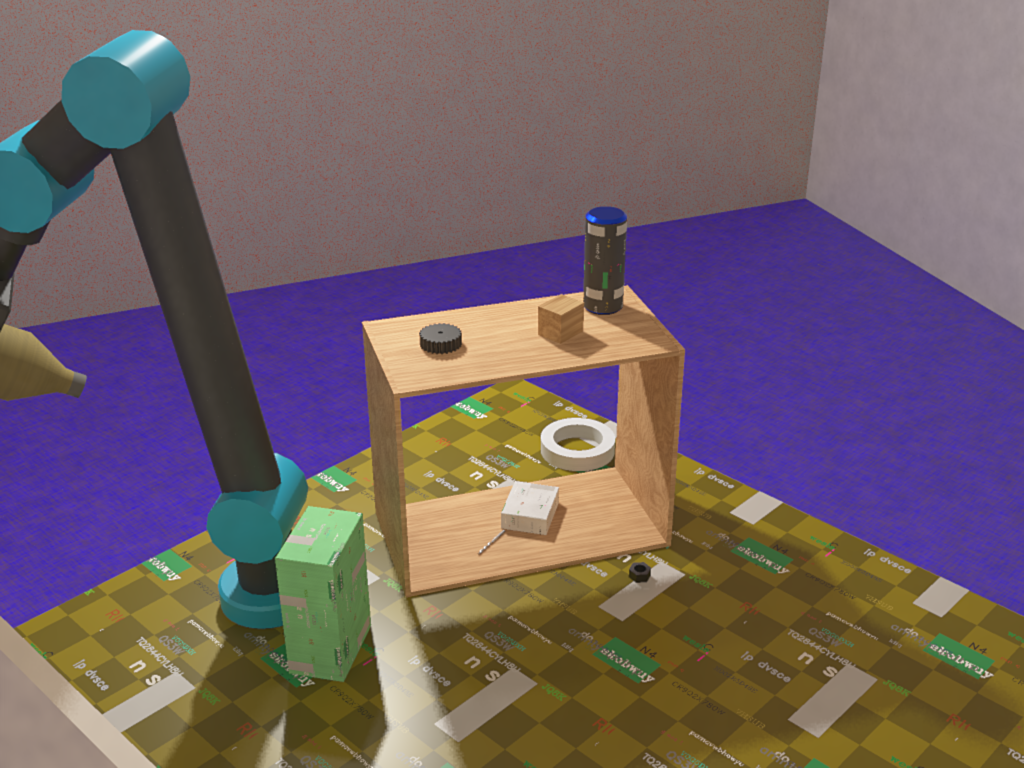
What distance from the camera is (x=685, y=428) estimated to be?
11.203 feet

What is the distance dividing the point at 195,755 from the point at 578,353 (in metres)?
0.643

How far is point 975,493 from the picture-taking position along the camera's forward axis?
3.142 meters

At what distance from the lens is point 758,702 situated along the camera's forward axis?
4.754 ft

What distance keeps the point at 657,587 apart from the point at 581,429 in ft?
1.231

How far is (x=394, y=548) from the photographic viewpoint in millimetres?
1648

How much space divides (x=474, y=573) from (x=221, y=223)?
8.751ft

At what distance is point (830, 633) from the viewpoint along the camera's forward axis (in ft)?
5.092

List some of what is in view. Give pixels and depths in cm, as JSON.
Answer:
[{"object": "block", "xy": [560, 318], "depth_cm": 155.5}]

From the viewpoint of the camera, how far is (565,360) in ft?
5.034

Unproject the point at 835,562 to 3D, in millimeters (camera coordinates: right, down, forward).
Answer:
(432, 238, 1675)

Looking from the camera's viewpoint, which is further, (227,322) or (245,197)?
(245,197)

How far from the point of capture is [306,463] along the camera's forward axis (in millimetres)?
3271

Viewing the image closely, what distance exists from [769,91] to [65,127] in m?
3.672

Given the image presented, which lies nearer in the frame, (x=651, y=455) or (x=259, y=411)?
(x=259, y=411)

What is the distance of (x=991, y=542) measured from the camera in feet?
9.730

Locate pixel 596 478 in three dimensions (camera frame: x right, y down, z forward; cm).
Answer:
(12.4, 13.9, 183.8)

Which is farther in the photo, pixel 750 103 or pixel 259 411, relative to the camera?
pixel 750 103
